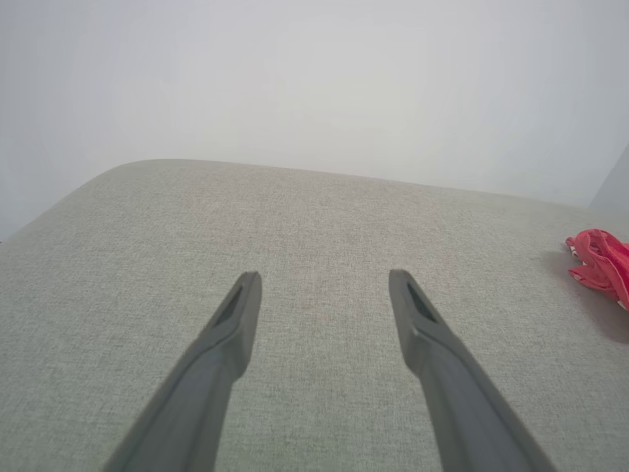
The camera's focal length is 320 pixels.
What distance is pixel [379, 243] from the camera at?
13.2 inches
which of pixel [436, 348] and pixel [609, 195] does the camera see from farther away
pixel [609, 195]
Can you estimate how far pixel [89, 360] is from pixel [609, 195]?
39.1 inches
What's the camera depth reading for pixel [89, 360]?
8.6 inches
Find the distance between pixel [289, 147] and the camera.
27.1 inches
